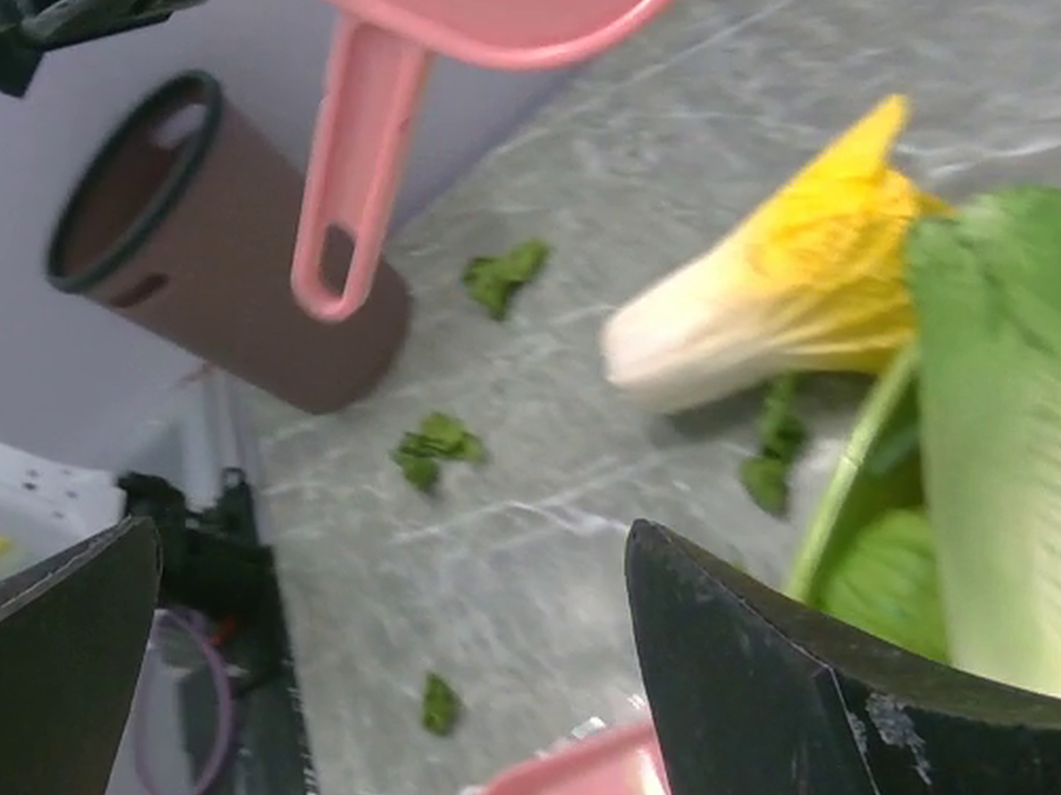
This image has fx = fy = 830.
**Question:** How wide is the handle at [378, 70] from the gripper's point of view, in m? Reply in plain English.
**Answer:** The real width of the handle at [378, 70] is roughly 0.021 metres.

**Question:** What size is the handle at [378, 70] along its longest edge, in m? Reply in plain English.
**Answer:** The object referred to as the handle at [378, 70] is roughly 0.075 metres long.

